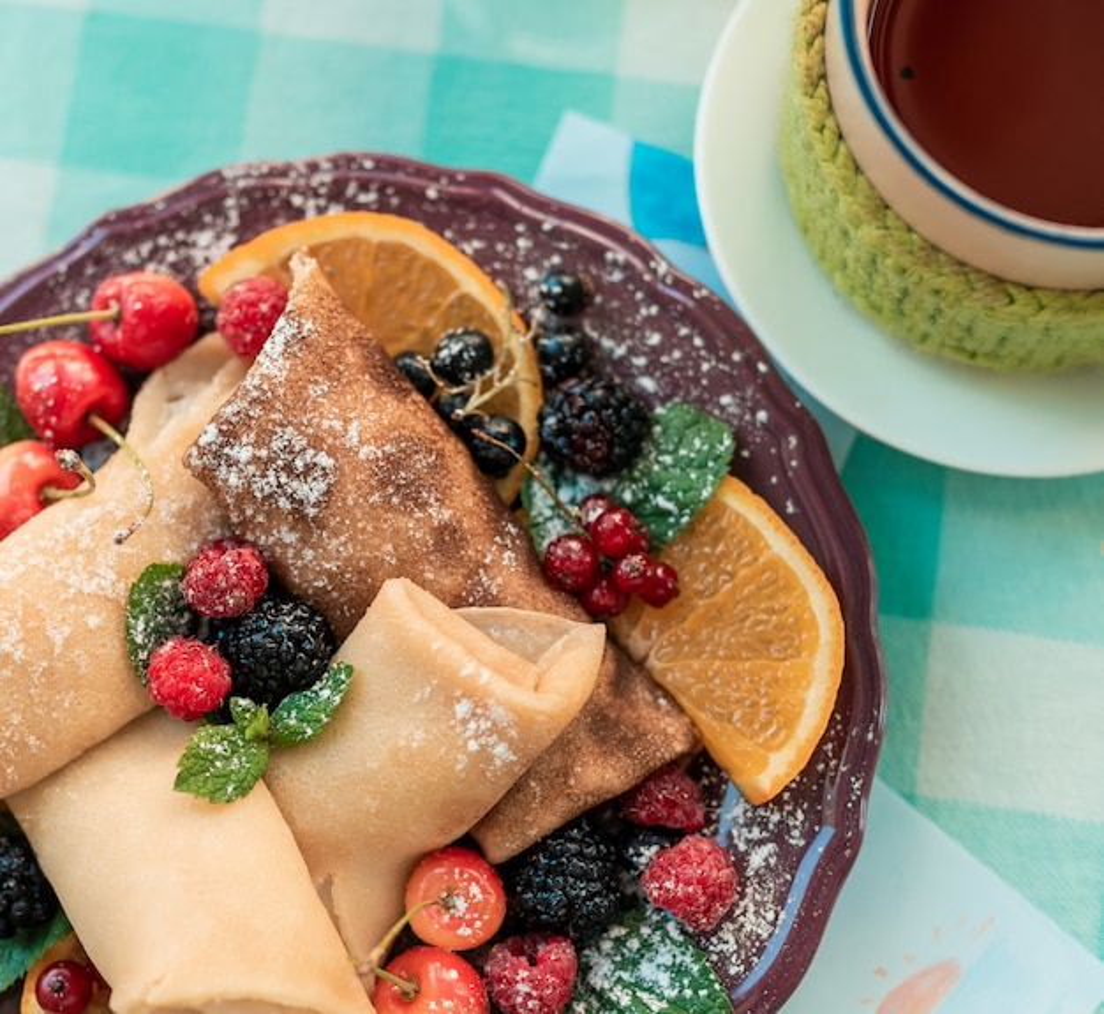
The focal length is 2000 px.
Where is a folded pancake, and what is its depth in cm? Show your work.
Pixel: (413, 522)
Edge pixels: (260, 358), (625, 787)
Span in pixels = sqrt((625 - 260)^2 + (787 - 358)^2) = 563 px
Actual span: about 11.0 cm
Distance = focal length * actual span / span in pixels = 2000 * 11.0 / 563 = 39.1 cm
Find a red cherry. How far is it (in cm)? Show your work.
Pixel: (69, 392)
Edge pixels: (16, 364), (120, 420)
Span in pixels = sqrt((120 - 16)^2 + (420 - 364)^2) = 118 px
Actual span: about 2.4 cm
Distance = focal length * actual span / span in pixels = 2000 * 2.4 / 118 = 40.7 cm
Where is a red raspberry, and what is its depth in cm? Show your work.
Pixel: (692, 880)
Edge pixels: (653, 857), (731, 903)
Span in pixels = sqrt((731 - 653)^2 + (903 - 857)^2) = 91 px
Actual span: about 1.8 cm
Distance = focal length * actual span / span in pixels = 2000 * 1.8 / 91 = 39.6 cm
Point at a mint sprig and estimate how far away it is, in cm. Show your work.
Pixel: (646, 480)
Edge pixels: (529, 519), (734, 445)
Span in pixels = sqrt((734 - 529)^2 + (519 - 445)^2) = 218 px
Actual span: about 4.4 cm
Distance = focal length * actual span / span in pixels = 2000 * 4.4 / 218 = 40.4 cm
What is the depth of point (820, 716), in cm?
39.9
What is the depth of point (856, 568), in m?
0.410
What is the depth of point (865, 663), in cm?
40.6
